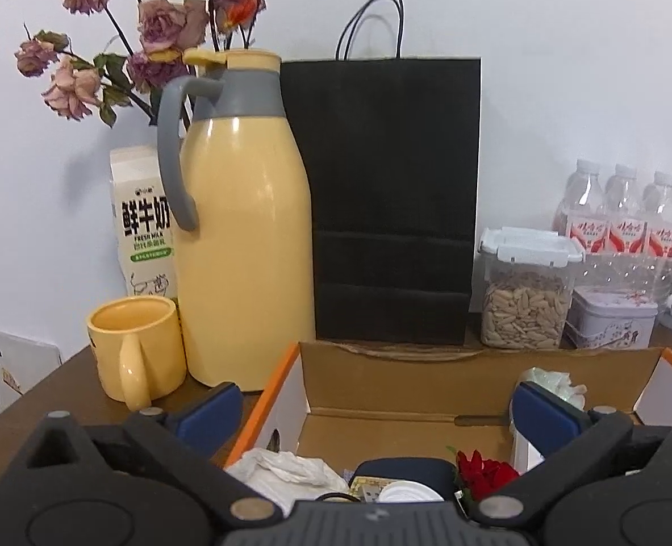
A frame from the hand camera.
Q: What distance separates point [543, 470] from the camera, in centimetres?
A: 6.5 cm
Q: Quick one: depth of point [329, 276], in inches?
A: 19.9 in
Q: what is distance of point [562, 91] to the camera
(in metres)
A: 0.483 m
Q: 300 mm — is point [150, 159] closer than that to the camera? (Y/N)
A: N
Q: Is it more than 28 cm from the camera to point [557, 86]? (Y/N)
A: Y
